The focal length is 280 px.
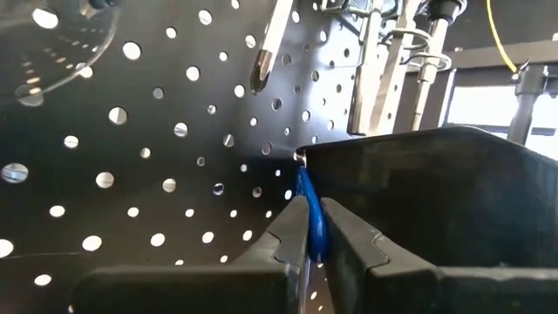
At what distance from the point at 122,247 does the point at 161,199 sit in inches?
1.58

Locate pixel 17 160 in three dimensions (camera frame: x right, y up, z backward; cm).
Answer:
(-14.3, 0.0, -15.1)

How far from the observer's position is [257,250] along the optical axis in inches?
2.55

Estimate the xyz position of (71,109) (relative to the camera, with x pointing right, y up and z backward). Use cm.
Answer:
(-12.2, 2.9, -16.3)

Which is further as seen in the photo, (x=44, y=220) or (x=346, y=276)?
(x=44, y=220)

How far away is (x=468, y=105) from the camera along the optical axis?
102.71 inches

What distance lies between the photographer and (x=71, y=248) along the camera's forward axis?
0.172 m

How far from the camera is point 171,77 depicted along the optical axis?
19.6cm

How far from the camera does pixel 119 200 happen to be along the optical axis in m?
0.187

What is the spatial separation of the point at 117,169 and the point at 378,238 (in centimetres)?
17.5

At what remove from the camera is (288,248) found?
65mm

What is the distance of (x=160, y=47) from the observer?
0.619ft

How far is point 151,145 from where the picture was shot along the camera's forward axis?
0.196 meters

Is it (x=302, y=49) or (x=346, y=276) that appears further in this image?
(x=302, y=49)

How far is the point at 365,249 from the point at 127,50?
7.26 inches

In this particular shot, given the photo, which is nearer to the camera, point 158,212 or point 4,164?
point 4,164

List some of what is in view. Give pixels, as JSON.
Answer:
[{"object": "black bin", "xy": [418, 192]}]
